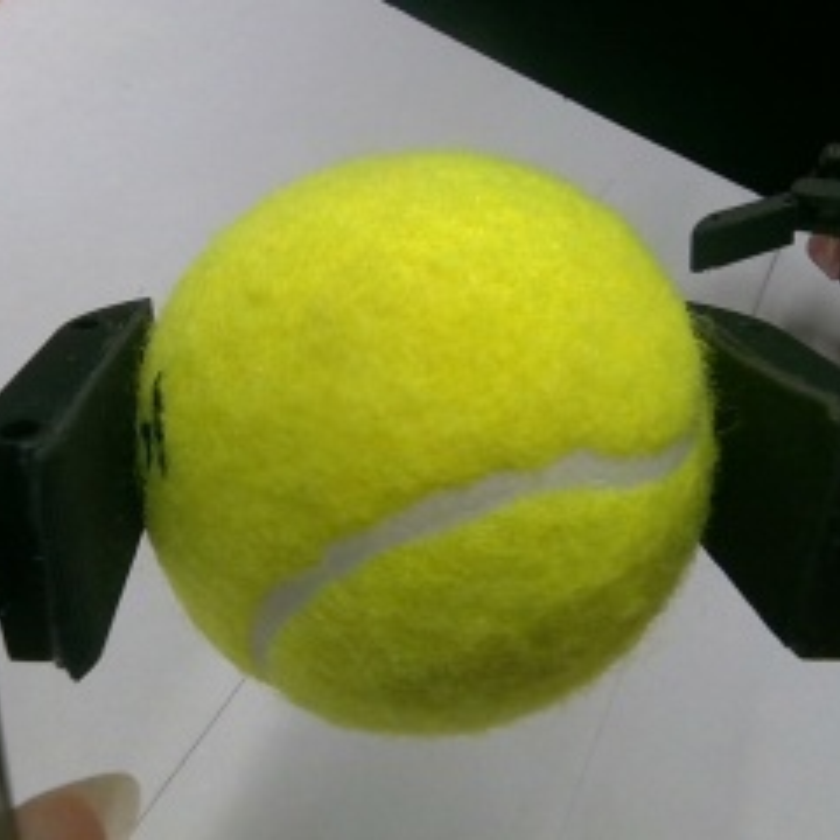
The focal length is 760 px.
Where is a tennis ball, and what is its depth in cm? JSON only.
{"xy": [425, 400], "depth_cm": 5.8}
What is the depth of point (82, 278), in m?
0.278
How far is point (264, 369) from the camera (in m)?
0.062
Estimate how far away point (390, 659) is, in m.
0.063
